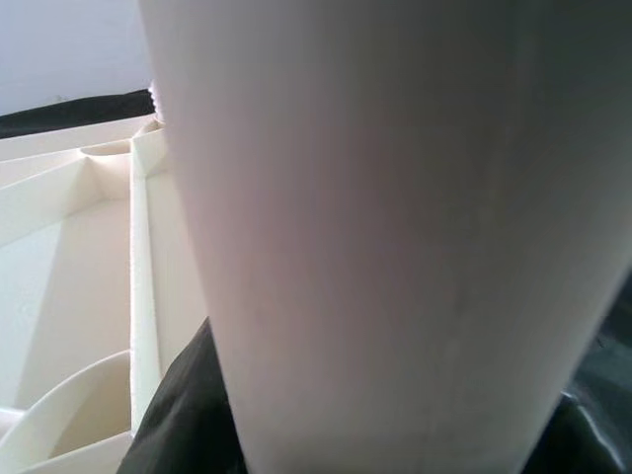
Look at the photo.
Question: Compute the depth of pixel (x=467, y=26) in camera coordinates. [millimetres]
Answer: 42 mm

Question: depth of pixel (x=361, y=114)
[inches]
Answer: 1.9 in

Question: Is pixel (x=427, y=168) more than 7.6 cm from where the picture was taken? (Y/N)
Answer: N

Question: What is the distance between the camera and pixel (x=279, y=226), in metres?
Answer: 0.055 m

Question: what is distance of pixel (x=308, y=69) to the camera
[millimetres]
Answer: 47 mm

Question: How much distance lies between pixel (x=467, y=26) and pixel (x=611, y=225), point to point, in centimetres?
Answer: 3.2 cm

